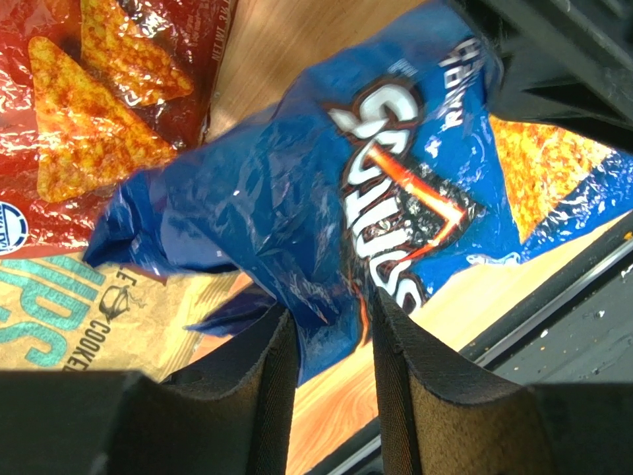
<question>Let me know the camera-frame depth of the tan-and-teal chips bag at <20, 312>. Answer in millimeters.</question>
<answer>266 millimeters.</answer>
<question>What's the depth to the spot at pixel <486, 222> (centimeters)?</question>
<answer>The camera is 16.4 centimeters from the spot at pixel <486, 222>.</answer>
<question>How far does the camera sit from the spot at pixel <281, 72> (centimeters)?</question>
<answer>Somewhere near 23.4 centimeters.</answer>
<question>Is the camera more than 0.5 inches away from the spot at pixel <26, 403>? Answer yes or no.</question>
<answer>Yes.</answer>
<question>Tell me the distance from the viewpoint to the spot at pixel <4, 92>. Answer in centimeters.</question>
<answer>Depth: 17.6 centimeters.</answer>
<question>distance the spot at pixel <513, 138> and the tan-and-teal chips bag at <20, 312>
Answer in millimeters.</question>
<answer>Around 288 millimeters.</answer>
